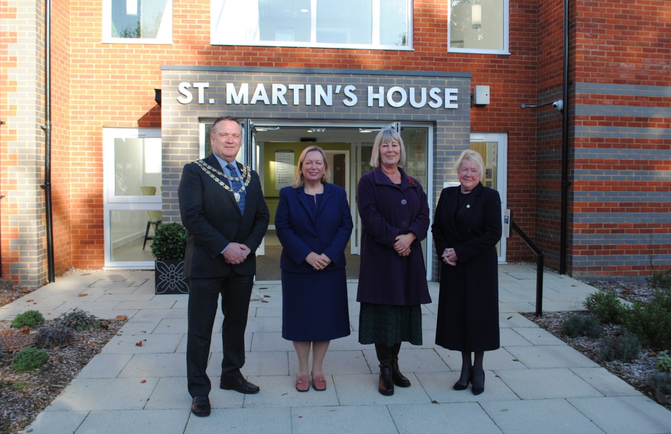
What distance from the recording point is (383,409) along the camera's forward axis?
3650 millimetres

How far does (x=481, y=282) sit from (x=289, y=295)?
137 centimetres

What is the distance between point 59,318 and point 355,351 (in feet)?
10.0

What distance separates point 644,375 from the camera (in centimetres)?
431

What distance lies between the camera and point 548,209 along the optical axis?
28.7ft

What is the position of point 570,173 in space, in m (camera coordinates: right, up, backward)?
(3.49, 0.64, -8.10)

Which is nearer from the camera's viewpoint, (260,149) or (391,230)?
(391,230)

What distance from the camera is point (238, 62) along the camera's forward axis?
27.5 ft

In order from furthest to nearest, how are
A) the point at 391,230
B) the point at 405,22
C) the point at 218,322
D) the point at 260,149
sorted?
the point at 260,149 → the point at 405,22 → the point at 218,322 → the point at 391,230

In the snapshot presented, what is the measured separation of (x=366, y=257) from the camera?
3.89 metres

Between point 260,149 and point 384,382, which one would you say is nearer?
point 384,382

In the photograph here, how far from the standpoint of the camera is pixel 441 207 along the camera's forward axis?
13.3 feet

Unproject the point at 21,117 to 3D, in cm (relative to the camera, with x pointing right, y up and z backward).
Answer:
(-415, 132, -718)

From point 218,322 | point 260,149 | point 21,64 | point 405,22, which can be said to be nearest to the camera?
point 218,322

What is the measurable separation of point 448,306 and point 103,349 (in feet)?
9.96

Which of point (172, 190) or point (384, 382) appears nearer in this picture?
point (384, 382)

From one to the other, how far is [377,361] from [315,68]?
4.75 metres

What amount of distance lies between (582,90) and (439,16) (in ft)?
8.23

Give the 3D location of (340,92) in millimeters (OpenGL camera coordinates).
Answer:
(71, 1728, -7540)

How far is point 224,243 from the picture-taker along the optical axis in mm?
3478

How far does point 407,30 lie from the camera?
28.9ft

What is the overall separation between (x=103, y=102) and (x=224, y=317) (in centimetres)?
592

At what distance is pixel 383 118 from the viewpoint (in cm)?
761
